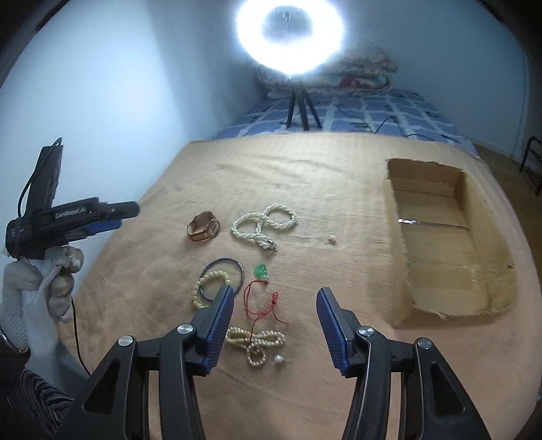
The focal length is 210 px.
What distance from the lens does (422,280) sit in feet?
0.68

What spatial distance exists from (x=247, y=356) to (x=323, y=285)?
0.12 metres

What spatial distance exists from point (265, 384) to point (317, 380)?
0.183 feet

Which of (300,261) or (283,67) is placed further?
(283,67)

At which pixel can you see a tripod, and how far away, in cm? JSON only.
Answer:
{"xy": [303, 106], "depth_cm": 51.4}

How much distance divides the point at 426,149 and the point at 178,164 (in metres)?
0.72

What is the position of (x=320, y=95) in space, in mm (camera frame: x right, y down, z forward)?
(261, -743, 908)

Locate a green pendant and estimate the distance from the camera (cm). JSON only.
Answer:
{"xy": [262, 271], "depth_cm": 27.9}

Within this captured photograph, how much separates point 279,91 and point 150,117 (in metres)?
0.77

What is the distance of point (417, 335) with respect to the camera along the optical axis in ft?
0.57

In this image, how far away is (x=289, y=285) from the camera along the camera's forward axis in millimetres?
258

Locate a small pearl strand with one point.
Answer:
[257,342]

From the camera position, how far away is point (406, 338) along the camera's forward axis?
0.580 ft

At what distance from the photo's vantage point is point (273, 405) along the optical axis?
166mm

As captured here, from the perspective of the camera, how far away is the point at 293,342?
0.21m

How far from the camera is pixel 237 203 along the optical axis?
15.40 inches

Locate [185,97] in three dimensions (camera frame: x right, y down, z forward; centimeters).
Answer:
(-31.2, -49.8, 58.6)

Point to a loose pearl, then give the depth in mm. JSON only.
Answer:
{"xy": [332, 239], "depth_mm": 288}

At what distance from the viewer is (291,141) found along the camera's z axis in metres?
0.52

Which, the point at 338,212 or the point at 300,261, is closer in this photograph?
the point at 300,261

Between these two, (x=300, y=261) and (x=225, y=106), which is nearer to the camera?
(x=300, y=261)

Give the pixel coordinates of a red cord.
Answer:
(263, 301)

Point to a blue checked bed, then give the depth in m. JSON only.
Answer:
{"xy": [356, 115], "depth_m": 0.652}
